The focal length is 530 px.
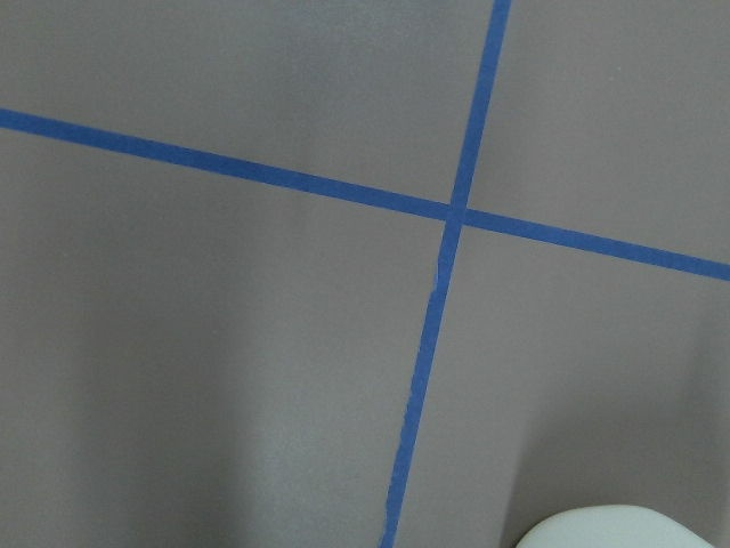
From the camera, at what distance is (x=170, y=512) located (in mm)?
305

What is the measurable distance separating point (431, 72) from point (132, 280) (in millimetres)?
204

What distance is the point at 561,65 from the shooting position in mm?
306

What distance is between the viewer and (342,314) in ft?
1.003

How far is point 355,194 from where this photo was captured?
30.0 cm

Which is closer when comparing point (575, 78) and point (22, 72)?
point (22, 72)

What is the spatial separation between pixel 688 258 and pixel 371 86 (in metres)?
0.219

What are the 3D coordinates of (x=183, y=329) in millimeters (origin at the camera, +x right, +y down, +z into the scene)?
(-103, 32, 297)

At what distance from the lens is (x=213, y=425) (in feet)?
0.995

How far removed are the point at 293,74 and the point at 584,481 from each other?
0.300 metres

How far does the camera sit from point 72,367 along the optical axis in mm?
293

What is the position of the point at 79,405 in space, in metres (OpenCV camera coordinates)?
(-0.161, 0.075, 0.295)

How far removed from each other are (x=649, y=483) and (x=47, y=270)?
0.382 metres

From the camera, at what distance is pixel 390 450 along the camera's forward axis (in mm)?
316

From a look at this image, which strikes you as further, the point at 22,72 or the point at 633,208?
the point at 633,208

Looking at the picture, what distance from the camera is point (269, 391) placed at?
305 mm

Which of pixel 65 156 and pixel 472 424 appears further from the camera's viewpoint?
pixel 472 424

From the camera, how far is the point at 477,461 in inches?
12.66

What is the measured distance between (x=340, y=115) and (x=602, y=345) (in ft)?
0.686

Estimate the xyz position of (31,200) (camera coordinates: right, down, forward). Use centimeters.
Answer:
(-18.1, -3.9, 28.4)

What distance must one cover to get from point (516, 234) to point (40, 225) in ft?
0.874
